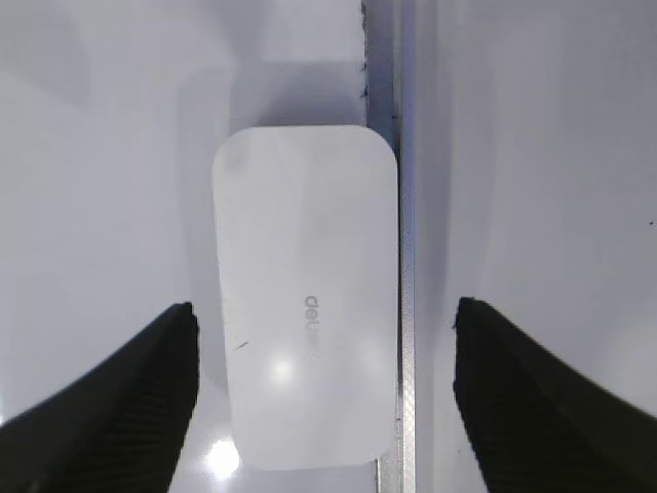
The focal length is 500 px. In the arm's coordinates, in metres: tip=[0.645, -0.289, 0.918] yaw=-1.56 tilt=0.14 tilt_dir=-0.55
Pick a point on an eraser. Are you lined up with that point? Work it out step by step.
Eraser: pixel (306, 296)
Where the gripper would land: (311, 256)
Gap right in the image ~ -0.002 m
Gap up in the image ~ -0.015 m
Image right, in the arm's axes = (cos(yaw), sin(yaw)) = (cos(-1.56), sin(-1.56)) = (0.011, -1.000)
Image up, in the arm's axes = (-sin(yaw), cos(yaw)) = (1.000, 0.011)
Move = gap right * image right + gap up * image up = -0.002 * (0.011, -1.000) + (-0.015) * (1.000, 0.011) = (-0.015, 0.002) m
New position = tip + move = (0.645, -0.289) + (-0.015, 0.002) = (0.630, -0.287) m
Distance to move = sqrt((-0.015)**2 + 0.002**2) = 0.015 m
Lined up (within 0.02 m)? 0.015 < 0.02, so yes
